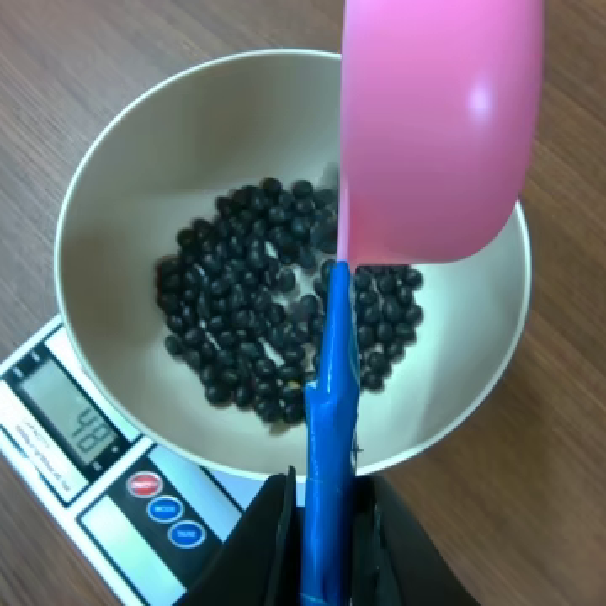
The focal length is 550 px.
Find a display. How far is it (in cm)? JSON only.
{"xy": [73, 414], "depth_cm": 24.8}
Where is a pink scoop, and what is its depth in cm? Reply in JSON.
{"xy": [443, 56], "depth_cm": 9.6}
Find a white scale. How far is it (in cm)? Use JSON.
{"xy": [147, 510], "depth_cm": 23.7}
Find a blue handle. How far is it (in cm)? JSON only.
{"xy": [334, 394], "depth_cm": 8.1}
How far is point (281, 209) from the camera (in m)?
0.256
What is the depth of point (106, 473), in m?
0.241
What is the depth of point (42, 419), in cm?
24.8
